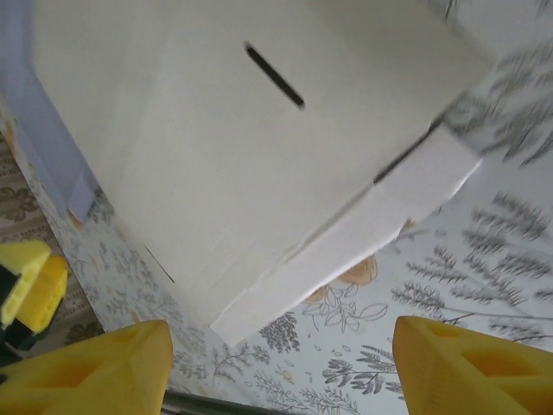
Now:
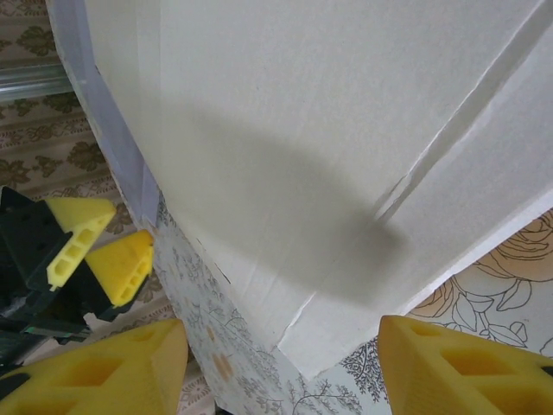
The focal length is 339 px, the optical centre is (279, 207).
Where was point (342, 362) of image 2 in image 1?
[259, 330]
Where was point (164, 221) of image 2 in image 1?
[94, 218]
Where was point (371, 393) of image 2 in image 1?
[277, 348]
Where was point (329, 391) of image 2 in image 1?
[247, 351]
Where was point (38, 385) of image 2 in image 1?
on the gripper
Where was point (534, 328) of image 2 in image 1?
[358, 304]
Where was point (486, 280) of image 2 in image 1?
[340, 282]
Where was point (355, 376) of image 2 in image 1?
[267, 338]
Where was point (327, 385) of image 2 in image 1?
[246, 347]
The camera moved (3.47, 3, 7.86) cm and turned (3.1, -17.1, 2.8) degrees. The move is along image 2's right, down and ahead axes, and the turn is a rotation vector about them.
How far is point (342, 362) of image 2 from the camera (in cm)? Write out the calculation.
Same point in image 1: (259, 330)
Lens distortion: small
Without the rotation = (259, 330) rotated by (-3.1, 17.1, -2.8) degrees = (369, 354)
Parallax in x = 369 − 342 = 27 px
Pixels from centre = 369 − 279 = 90 px
Depth = (focal length × move right − pixels from centre × move ahead) / parallax = (339 × 3.47 − 90 × 7.86) / 27 = (1176.33 − 707.4) / 27 = 468.93 / 27 = 17.4 cm
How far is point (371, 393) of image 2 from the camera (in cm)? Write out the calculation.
Same point in image 1: (277, 348)
Lens distortion: small
Without the rotation = (277, 348) rotated by (-3.1, 17.1, -2.8) degrees = (390, 375)
Parallax in x = 390 − 371 = 19 px
Pixels from centre = 390 − 279 = 111 px
Depth = (focal length × move right − pixels from centre × move ahead) / parallax = (339 × 3.47 − 111 × 7.86) / 19 = (1176.33 − 872.46) / 19 = 303.87 / 19 = 16.0 cm
